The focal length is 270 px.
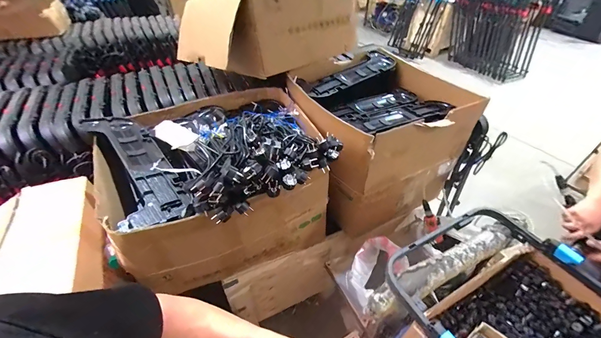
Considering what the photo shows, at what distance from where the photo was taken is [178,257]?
791 mm

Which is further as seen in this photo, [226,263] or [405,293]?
[226,263]

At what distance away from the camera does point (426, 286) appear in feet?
2.422

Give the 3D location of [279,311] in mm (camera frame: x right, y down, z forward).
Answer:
(-109, 744, 1419)

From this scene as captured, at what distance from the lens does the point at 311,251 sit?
3.781 ft

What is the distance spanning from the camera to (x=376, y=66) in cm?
123.8

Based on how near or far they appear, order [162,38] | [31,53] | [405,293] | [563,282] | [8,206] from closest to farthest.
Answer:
[405,293], [563,282], [8,206], [31,53], [162,38]

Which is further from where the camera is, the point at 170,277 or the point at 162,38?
the point at 162,38

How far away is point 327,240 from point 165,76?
1049 millimetres

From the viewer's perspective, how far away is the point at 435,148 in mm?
1016

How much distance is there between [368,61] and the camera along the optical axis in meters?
1.276

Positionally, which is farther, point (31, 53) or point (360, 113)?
point (31, 53)

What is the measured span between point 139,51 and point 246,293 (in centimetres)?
223.8

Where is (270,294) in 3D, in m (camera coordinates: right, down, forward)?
(-0.142, 0.598, 1.287)

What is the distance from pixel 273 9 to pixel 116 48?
174.5 cm

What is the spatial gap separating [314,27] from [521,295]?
1221 mm

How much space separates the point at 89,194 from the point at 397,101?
1196mm

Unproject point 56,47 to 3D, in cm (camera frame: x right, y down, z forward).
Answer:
(-153.4, -76.4, 170.4)

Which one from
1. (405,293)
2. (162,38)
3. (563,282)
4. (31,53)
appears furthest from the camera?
(162,38)

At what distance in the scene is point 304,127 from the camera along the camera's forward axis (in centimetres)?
101.0

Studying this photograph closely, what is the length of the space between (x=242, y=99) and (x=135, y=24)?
175.1 centimetres

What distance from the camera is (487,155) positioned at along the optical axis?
1127mm

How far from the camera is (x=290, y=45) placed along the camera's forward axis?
3.735 feet
